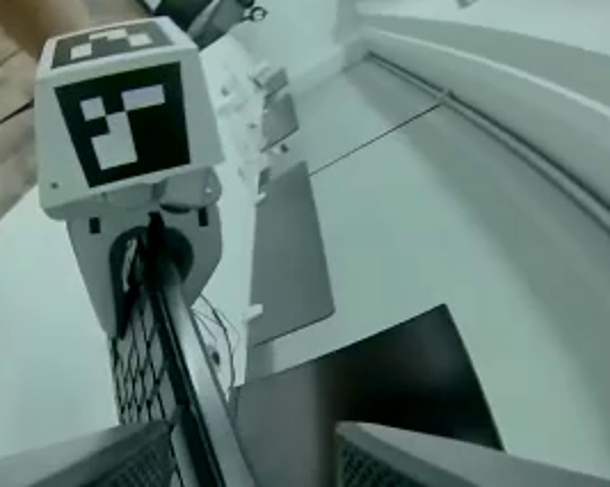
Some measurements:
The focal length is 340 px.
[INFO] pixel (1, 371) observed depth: 12.3 inches
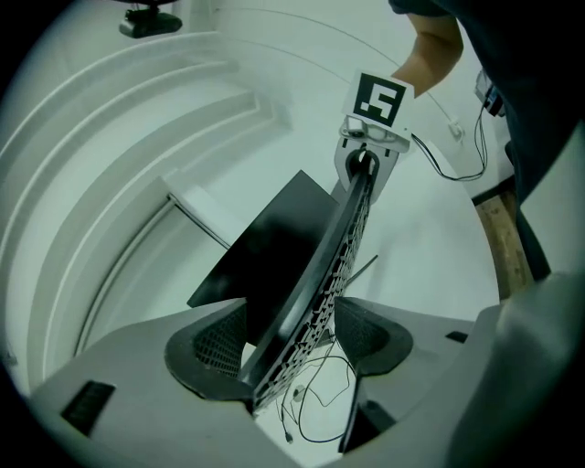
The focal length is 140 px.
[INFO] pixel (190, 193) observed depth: 22.6 inches
